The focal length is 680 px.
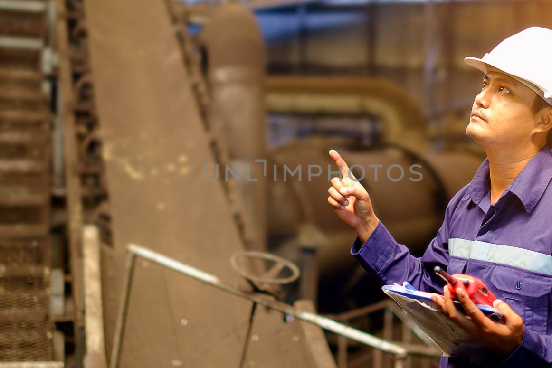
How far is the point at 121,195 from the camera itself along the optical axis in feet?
14.5

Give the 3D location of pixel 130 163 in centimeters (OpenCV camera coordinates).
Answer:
(-96, -14, 459)

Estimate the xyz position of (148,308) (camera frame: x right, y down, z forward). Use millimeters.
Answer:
(-708, 695, 3885)

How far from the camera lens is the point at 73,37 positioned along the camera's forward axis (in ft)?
17.7

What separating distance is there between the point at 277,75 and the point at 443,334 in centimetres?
1550

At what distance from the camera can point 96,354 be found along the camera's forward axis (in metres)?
3.38

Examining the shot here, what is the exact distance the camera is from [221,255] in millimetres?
4271

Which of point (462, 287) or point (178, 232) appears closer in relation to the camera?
point (462, 287)

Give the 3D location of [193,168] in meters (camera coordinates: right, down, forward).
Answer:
(-0.55, -0.11, 4.65)

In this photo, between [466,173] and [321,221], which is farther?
[466,173]

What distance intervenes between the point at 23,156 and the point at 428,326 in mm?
4122

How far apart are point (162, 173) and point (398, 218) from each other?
444cm

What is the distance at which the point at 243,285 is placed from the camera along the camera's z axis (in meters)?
4.07

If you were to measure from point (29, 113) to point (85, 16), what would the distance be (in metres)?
0.94

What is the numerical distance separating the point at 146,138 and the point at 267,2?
34.5ft

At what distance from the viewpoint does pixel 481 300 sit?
4.31 ft

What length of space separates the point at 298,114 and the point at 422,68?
3.85m

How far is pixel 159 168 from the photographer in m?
4.60

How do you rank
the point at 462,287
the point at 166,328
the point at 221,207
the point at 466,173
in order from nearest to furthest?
1. the point at 462,287
2. the point at 166,328
3. the point at 221,207
4. the point at 466,173

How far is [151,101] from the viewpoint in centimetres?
494

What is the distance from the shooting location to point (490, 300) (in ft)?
4.31

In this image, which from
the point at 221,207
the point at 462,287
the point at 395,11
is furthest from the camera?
the point at 395,11

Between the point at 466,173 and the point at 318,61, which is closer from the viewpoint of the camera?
the point at 466,173
